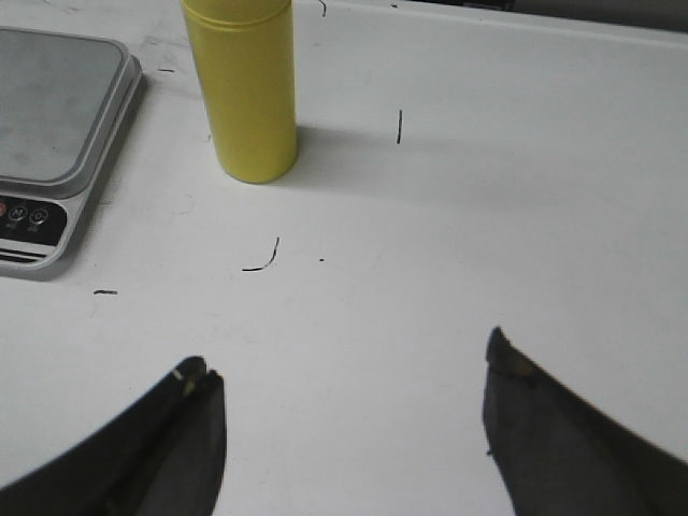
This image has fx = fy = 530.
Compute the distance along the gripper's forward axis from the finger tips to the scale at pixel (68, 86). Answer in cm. I'd say 31.8 cm.
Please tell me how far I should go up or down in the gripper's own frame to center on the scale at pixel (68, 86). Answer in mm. The up/down move of the end effector in its own frame that lines it up with the scale at pixel (68, 86) is 42 mm up.
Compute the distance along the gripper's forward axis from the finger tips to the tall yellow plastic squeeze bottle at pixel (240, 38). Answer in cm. I'd say 22.1 cm.
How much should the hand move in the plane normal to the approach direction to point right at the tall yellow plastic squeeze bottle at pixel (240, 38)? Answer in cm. The gripper should go 6.1 cm to the left and 7.5 cm up.
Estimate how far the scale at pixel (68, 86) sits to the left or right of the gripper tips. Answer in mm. Something like 210 mm to the left.
